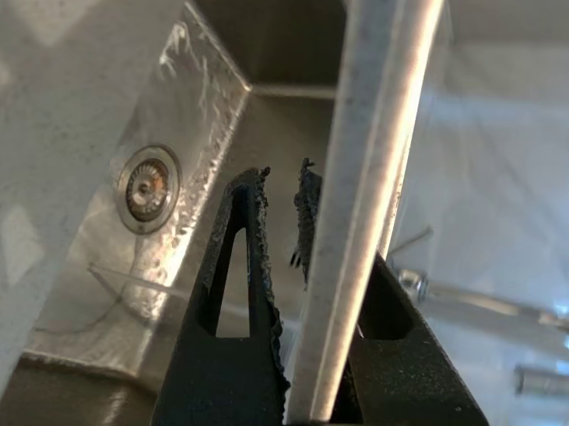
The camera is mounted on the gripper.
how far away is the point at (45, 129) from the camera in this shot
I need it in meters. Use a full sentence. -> The depth of the point at (45, 129) is 0.240 meters.
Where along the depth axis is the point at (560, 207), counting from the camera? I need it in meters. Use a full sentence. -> The distance between the camera and the point at (560, 207) comes out to 0.691 meters.
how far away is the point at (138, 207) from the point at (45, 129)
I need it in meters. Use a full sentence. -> The Euclidean distance from the point at (45, 129) to the point at (138, 207) measures 0.397 meters.
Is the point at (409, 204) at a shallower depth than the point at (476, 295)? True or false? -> false
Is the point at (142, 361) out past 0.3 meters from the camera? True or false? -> true
